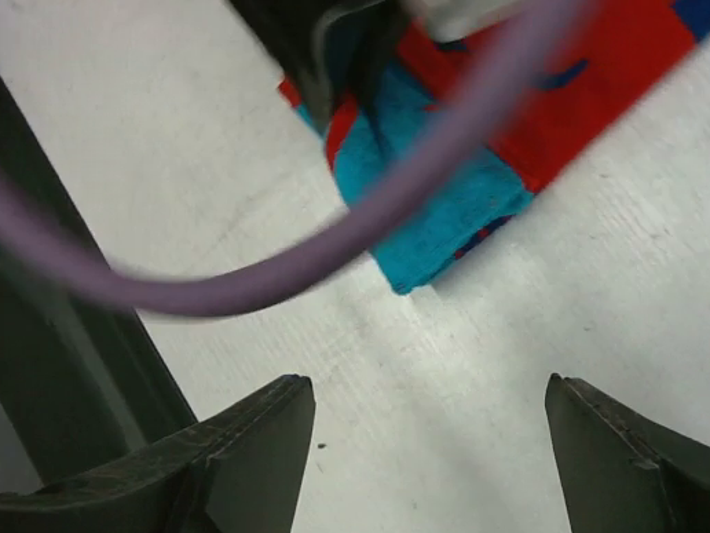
* **the towel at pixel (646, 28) side relative to gripper (left/right):** right
* **depth of the towel:** 24.0 cm
